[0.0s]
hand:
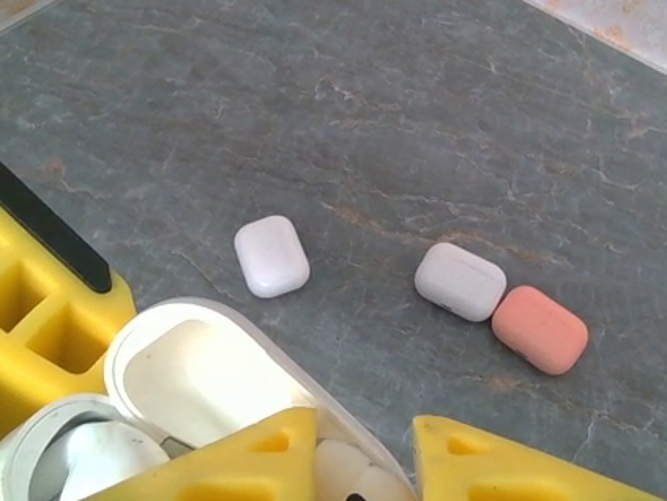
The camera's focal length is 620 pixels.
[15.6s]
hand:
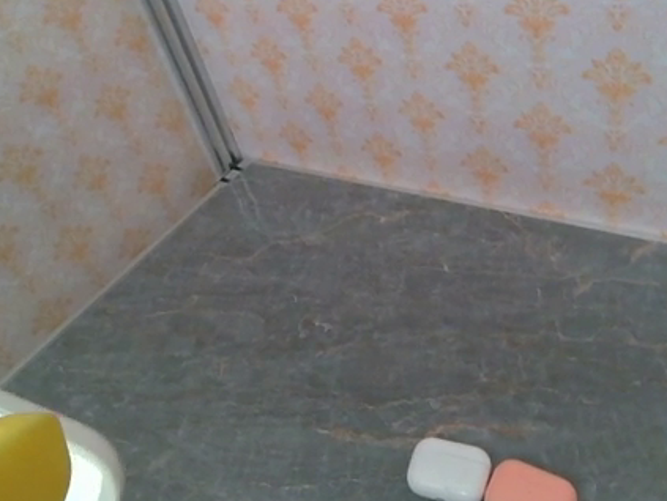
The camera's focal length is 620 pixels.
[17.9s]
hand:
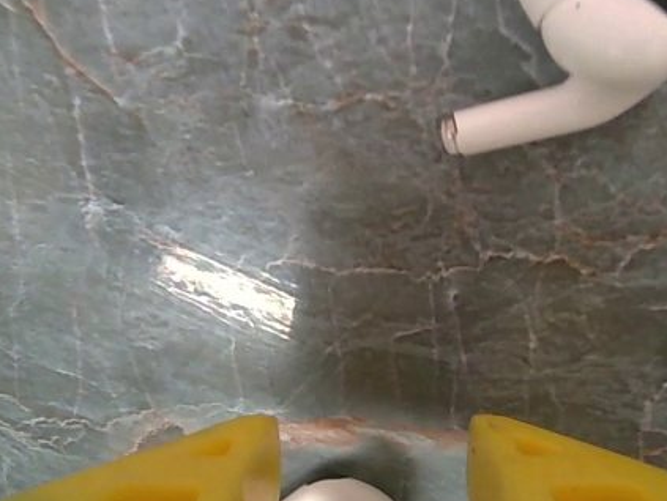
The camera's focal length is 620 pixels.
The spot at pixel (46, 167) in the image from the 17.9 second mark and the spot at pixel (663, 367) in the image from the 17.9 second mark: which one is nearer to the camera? the spot at pixel (663, 367) in the image from the 17.9 second mark
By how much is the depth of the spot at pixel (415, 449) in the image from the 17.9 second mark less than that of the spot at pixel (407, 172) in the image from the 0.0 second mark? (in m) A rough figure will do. 0.39 m
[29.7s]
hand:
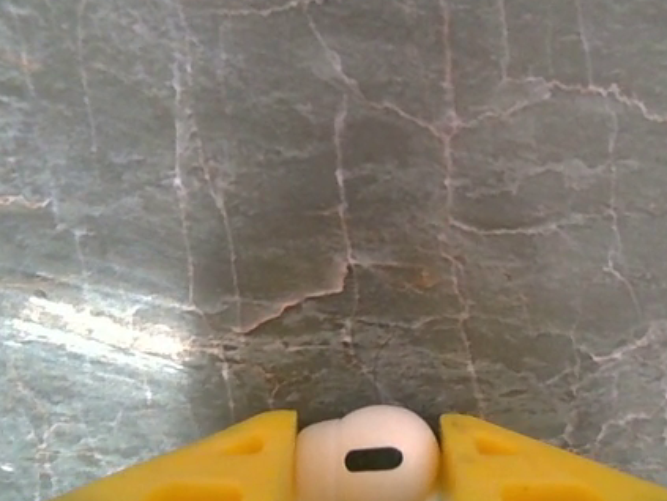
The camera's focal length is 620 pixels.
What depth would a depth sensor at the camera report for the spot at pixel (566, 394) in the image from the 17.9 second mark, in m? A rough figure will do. ~0.09 m
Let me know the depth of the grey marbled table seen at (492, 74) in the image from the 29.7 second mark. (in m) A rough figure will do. ~0.08 m
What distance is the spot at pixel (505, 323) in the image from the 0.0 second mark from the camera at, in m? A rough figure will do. ~0.41 m
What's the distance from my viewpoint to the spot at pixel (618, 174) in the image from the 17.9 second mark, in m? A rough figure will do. ~0.08 m
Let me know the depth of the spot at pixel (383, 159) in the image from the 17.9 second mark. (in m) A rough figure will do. ~0.09 m
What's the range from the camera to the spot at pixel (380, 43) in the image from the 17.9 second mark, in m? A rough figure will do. ~0.09 m
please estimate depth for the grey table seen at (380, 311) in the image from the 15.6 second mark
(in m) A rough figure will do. ~0.62 m
